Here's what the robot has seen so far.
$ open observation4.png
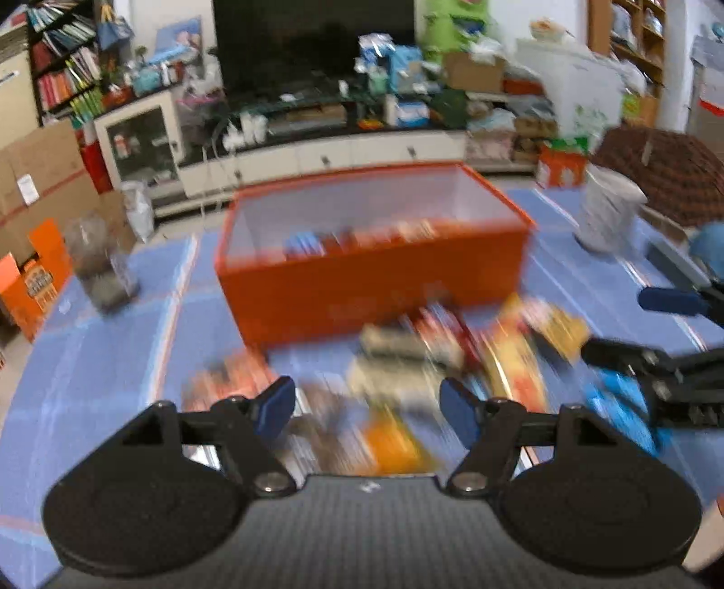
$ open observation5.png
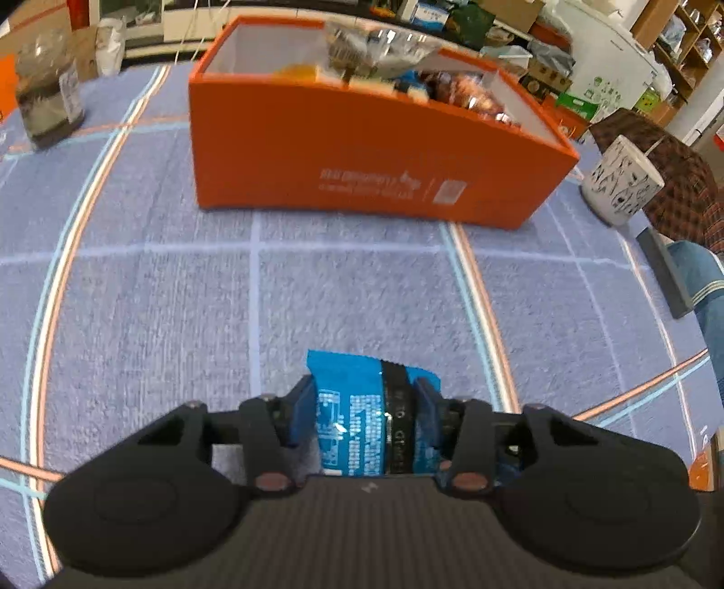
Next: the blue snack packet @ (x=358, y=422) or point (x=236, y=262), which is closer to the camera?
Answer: The closer one is the blue snack packet @ (x=358, y=422).
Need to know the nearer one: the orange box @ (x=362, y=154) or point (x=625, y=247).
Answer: It's the orange box @ (x=362, y=154).
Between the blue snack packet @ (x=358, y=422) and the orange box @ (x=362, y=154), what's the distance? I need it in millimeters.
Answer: Roughly 155 millimetres.
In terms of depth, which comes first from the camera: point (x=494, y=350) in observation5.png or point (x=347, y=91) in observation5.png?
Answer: It's point (x=347, y=91) in observation5.png.
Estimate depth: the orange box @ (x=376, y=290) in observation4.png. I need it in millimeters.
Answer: It's roughly 284 millimetres from the lens.
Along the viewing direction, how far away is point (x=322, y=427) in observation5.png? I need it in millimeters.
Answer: 133 millimetres.
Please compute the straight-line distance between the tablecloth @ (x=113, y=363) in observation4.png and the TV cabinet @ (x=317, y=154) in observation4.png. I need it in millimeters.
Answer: That's roughly 1296 millimetres.
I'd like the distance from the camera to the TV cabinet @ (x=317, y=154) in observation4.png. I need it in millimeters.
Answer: 1377 millimetres.
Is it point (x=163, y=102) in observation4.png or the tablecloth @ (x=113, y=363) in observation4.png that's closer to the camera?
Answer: Pretty sure it's the tablecloth @ (x=113, y=363) in observation4.png.
